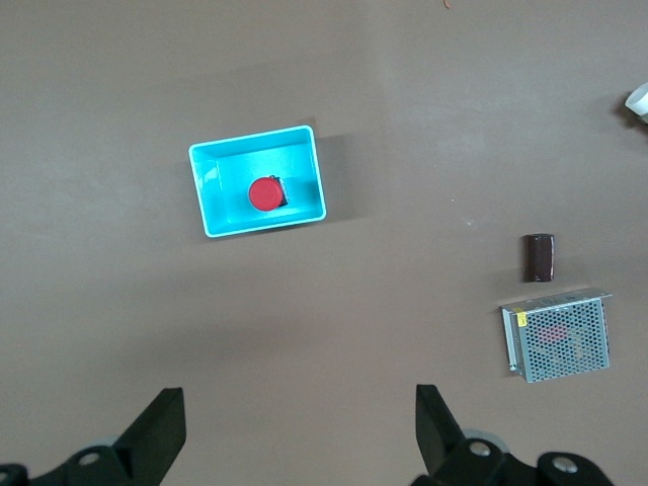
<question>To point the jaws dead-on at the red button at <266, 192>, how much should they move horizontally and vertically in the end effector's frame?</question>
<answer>left 6 centimeters, then up 10 centimeters</answer>
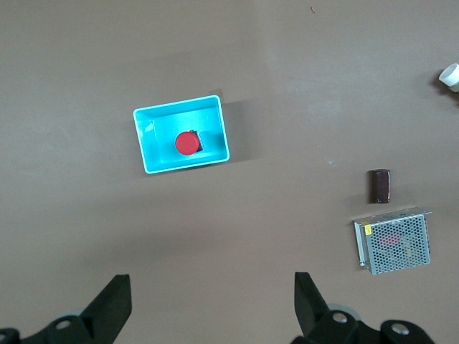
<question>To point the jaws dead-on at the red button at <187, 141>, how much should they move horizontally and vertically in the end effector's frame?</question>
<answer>left 6 centimeters, then up 9 centimeters</answer>
